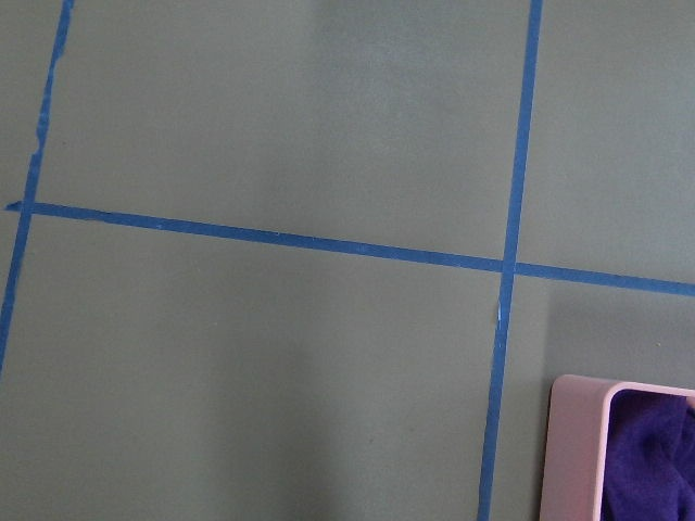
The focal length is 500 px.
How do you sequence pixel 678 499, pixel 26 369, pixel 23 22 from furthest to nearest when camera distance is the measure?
pixel 23 22
pixel 26 369
pixel 678 499

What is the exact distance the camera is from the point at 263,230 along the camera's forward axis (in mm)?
419

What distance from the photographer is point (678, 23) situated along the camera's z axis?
432 millimetres

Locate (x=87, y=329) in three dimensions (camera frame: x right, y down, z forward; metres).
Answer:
(-0.214, 0.058, 0.411)

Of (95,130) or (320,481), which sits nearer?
(320,481)

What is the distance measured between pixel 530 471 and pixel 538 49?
13.84 inches

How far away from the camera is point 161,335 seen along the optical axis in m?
0.410

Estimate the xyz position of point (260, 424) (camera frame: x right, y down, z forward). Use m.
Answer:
(-0.071, 0.133, 0.403)

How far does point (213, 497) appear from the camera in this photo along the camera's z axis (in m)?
0.398

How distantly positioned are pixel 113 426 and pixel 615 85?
0.504 metres

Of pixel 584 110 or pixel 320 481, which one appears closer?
pixel 320 481

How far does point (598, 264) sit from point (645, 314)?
0.055 m

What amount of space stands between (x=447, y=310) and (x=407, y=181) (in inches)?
4.43

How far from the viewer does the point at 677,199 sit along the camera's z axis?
1.371 feet

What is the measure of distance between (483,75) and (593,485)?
322 mm

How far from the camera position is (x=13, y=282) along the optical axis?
41.6 centimetres

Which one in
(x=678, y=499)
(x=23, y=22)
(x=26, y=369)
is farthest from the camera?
(x=23, y=22)

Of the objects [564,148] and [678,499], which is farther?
[564,148]

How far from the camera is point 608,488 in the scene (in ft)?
1.199

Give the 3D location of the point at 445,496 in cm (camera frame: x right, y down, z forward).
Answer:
(7.7, 18.9, 39.8)

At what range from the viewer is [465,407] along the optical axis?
1.326 feet

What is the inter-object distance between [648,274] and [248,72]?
1.234 ft

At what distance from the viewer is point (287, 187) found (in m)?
0.422
